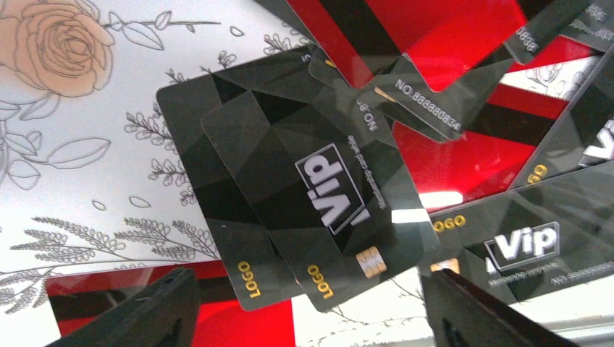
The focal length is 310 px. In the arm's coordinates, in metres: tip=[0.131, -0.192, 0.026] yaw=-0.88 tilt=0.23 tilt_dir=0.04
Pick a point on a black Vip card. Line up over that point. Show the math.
Black Vip card: pixel (308, 151)
Where the gripper would land: (306, 252)
Offset right in the image ≈ 0.001 m
Offset up in the image ≈ 0.038 m
Image right, in the arm's axes = (cos(yaw), sin(yaw)) = (cos(-0.88), sin(-0.88)) = (0.637, -0.771)
Image up, in the arm's axes = (-sin(yaw), cos(yaw)) = (0.771, 0.637)
Move = offset right × image right + offset up × image up = 0.001 × (0.637, -0.771) + 0.038 × (0.771, 0.637) = (0.030, 0.023) m
New position = tip + move = (0.131, -0.192) + (0.030, 0.023) = (0.161, -0.169) m
Distance to move = √(0.030² + 0.023²) = 0.038 m
Already lined up (within 0.02 m)? 0.038 ≥ 0.02, so no
